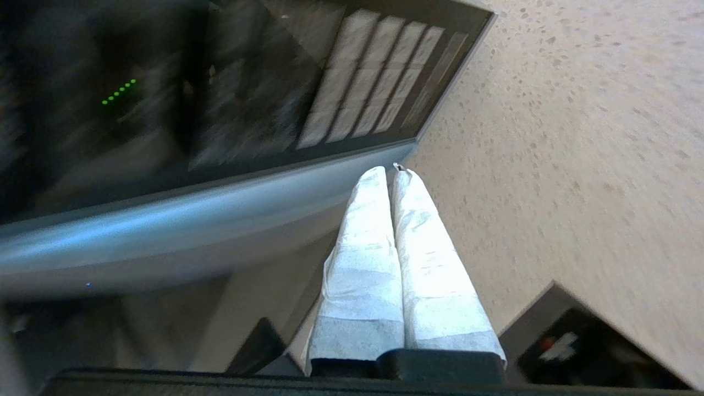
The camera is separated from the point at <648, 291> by 23.9 cm.
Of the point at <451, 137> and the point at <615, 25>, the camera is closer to the point at <615, 25>.
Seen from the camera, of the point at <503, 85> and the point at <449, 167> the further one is the point at <449, 167>.
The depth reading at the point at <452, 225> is 31.7 cm.
